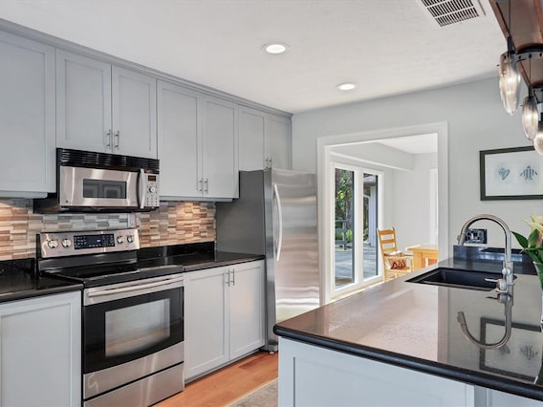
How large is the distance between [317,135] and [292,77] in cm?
117

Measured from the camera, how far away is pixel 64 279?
7.92ft

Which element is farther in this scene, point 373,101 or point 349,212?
point 349,212

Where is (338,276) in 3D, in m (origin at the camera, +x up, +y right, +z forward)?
(-1.07, 0.99, 6.03)

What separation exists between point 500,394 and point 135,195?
94.7 inches

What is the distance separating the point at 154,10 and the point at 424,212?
21.5ft

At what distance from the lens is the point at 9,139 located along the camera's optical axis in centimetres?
229

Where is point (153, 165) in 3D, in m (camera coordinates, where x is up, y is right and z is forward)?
(0.28, -0.88, 3.03)

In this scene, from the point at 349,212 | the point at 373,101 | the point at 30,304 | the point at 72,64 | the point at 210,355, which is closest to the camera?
the point at 30,304

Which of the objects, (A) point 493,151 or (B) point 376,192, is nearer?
(A) point 493,151

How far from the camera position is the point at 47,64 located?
2466 mm

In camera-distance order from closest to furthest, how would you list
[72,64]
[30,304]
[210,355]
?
1. [30,304]
2. [72,64]
3. [210,355]

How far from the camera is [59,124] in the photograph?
2520 mm

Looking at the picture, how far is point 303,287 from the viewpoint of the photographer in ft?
13.0

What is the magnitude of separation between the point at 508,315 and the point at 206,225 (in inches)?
113

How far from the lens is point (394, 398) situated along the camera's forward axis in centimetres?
116

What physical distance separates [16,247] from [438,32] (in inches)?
114

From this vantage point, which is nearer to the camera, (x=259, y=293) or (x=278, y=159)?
(x=259, y=293)

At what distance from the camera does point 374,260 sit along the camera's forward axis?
7.00m

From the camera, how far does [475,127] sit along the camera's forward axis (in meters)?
3.42

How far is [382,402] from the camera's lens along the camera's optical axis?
46.7 inches

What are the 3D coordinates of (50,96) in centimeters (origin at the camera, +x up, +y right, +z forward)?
(66, -136, 247)

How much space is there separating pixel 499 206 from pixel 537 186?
0.98 ft
